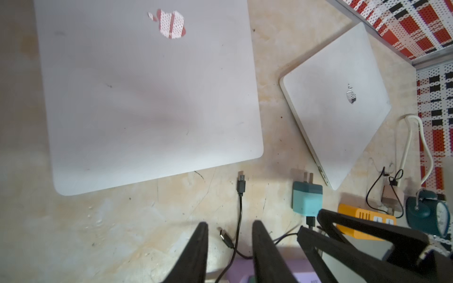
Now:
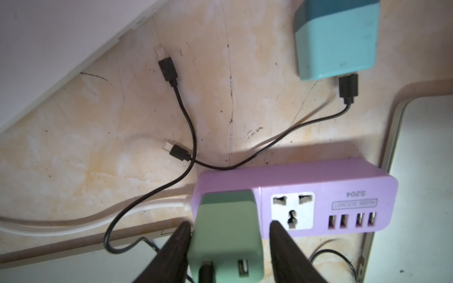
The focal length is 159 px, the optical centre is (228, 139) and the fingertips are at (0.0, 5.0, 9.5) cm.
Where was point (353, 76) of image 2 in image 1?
[313, 217]
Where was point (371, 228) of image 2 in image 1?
out of view
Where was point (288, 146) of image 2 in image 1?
[281, 246]
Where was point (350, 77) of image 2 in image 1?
[312, 217]
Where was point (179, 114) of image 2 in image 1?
[235, 212]
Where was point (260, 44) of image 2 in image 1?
[280, 188]
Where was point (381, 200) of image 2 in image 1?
out of view
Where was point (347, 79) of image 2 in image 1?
[311, 218]
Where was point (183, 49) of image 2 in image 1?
[250, 177]
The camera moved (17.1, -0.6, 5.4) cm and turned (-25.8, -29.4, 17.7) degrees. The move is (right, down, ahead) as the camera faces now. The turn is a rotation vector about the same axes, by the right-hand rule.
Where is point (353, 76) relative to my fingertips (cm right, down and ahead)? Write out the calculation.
In image 1: (313, 217)
Lens distortion: small
With the camera's turn undone = (313, 217) rotated by (25.8, 29.4, -17.7) degrees = (479, 101)
Parallax in x = 479 − 353 = 126 px
Pixels from centre = 479 − 228 = 251 px
Depth = (focal length × move right − pixels from centre × move ahead) ÷ parallax = (159 × 17.1 − 251 × 5.4) ÷ 126 = (2718.9 − 1355.4) ÷ 126 = 1363.5 ÷ 126 = 10.8 cm
Right of the camera ≈ 8.5 cm
Down from the camera ≈ -4.0 cm
From the fingertips = (right, down, depth) − fingertips = (8.5, -4.0, 10.8) − (0.0, 5.0, 9.5) = (8.5, -9.0, 1.3) cm
Between the fingers? no
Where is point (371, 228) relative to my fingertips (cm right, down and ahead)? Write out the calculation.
In image 1: out of view, so can't triangulate
Estimated depth ≈ 12.9 cm
Right of the camera ≈ 11.6 cm
Down from the camera ≈ 6.7 cm
From the fingertips = (right, down, depth) − fingertips = (11.6, 6.7, 12.9) − (0.0, 5.0, 9.5) = (11.6, 1.7, 3.4) cm
Between the fingers? no
